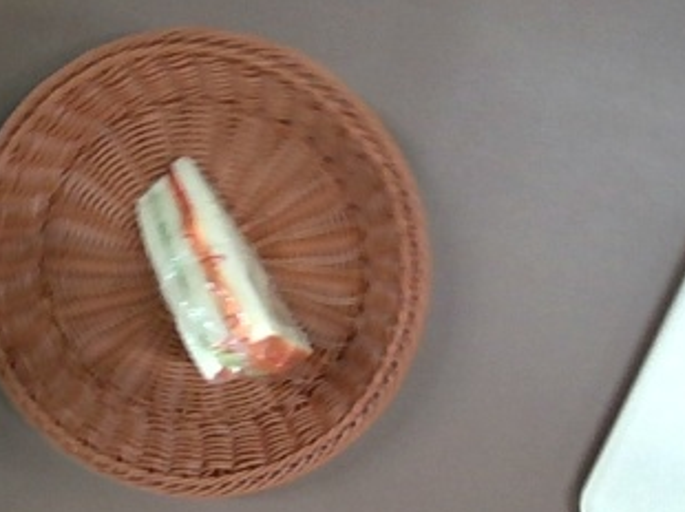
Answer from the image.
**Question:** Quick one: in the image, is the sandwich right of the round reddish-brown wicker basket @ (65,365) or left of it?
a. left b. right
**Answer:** b. right

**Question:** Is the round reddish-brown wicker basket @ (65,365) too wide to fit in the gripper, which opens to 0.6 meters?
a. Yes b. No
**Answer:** b. No

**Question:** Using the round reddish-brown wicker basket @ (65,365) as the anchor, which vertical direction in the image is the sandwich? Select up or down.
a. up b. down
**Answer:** a. up

